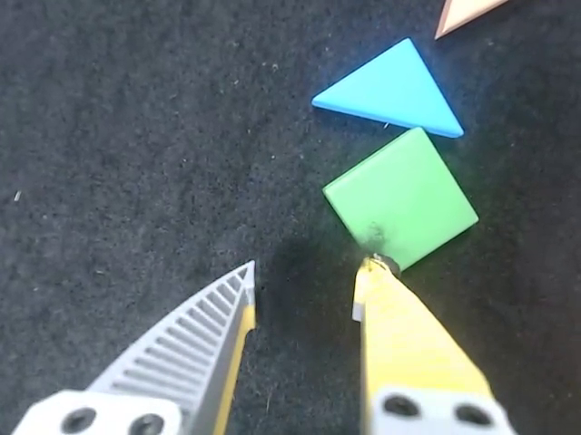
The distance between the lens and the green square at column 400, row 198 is 5 in.
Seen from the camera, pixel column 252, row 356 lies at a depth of 5 in.
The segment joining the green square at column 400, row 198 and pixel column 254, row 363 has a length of 3 in.
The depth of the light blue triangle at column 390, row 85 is 5 in.
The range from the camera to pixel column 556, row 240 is 5 in.
